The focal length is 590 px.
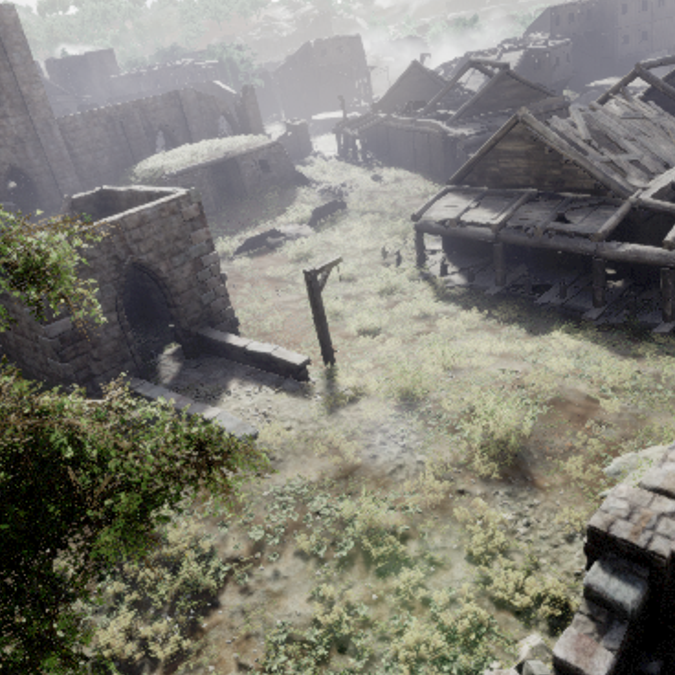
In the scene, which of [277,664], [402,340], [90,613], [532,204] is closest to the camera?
[277,664]

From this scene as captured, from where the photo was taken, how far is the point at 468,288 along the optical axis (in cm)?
2474

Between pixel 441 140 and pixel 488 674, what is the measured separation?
32.8 meters

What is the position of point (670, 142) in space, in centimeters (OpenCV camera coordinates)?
(1388, -815, 2345)

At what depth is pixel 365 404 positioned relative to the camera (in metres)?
15.9

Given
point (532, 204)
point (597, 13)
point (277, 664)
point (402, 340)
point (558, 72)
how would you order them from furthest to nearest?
point (597, 13) > point (558, 72) > point (532, 204) > point (402, 340) > point (277, 664)

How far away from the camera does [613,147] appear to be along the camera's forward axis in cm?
2241

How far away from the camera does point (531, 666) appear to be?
925 centimetres

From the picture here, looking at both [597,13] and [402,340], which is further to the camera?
[597,13]

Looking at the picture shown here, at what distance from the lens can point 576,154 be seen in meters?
21.2

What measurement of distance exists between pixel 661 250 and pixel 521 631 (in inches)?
523

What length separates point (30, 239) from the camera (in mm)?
6341

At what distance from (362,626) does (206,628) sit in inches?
111

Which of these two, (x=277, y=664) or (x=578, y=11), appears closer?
(x=277, y=664)

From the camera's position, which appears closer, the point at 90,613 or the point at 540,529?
the point at 90,613

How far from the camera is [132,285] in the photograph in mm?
24397

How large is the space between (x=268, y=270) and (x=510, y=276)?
11384 millimetres

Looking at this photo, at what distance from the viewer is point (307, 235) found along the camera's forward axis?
31.5 m

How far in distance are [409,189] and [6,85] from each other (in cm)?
2362

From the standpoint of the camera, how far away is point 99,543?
5339 millimetres

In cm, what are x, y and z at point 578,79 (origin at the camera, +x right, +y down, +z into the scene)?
(2630, -2807, 6167)

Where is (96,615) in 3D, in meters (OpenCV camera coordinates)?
(-4.46, 5.16, 11.36)

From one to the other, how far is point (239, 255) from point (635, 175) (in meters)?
18.3
